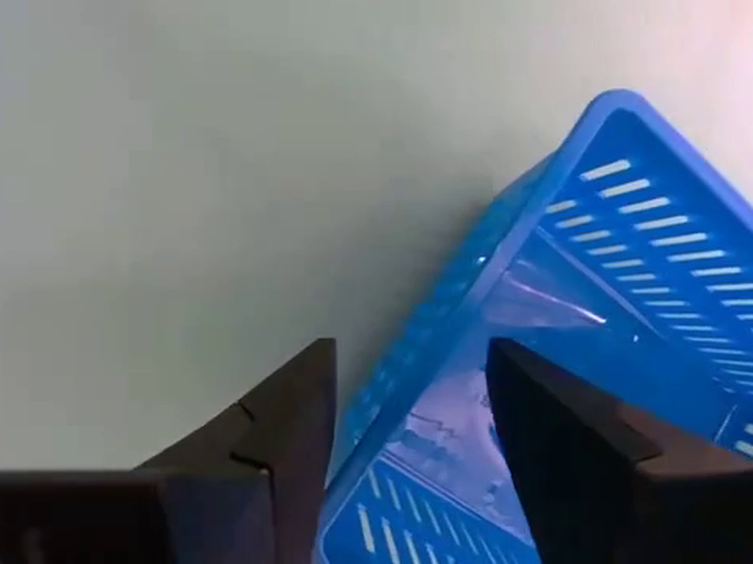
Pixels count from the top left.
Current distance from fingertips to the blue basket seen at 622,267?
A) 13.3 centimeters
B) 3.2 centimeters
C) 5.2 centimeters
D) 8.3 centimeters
D
